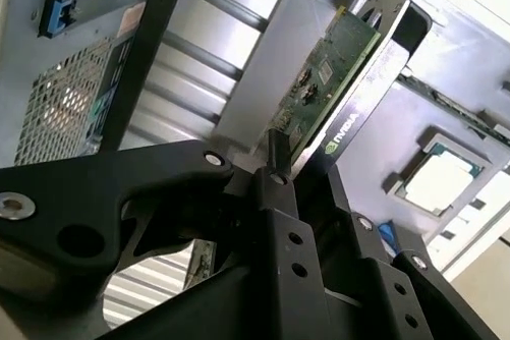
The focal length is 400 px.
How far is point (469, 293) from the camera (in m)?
1.640
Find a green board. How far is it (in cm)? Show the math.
Position in the image: (336, 60)
Opposite edges: (287, 134), (361, 20)
Size in the image = sqrt((361 - 287)^2 + (134 - 20)^2) = 136 px
Actual size ≈ 4.5 cm
Distance = focal length * actual size / size in the image = 400 * 4.5 / 136 = 13.2 cm
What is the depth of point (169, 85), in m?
0.297
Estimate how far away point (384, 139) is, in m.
0.311
